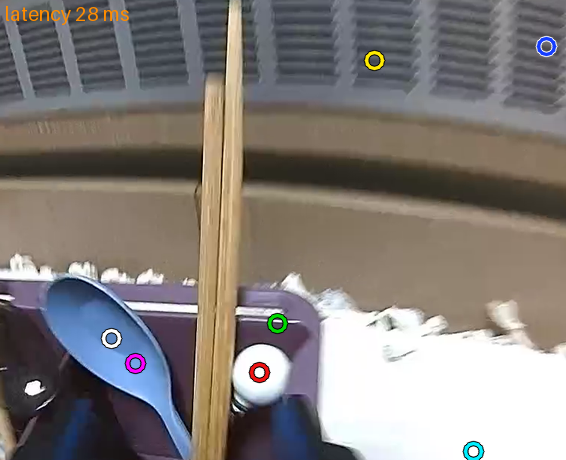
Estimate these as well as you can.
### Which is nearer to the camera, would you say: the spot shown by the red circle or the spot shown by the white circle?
That's the spot shown by the red circle.

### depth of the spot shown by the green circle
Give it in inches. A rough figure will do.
It's 6 in away.

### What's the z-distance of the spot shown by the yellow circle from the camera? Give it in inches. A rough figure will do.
8 in.

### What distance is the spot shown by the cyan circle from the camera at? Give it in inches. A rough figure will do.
I'd say 8 in.

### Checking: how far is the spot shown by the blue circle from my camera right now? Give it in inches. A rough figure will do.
It's roughly 7 in from the lens.

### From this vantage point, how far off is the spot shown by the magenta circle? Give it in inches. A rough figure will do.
Its depth is about 6 in.

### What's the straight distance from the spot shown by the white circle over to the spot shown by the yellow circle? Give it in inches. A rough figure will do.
roughly 7 in

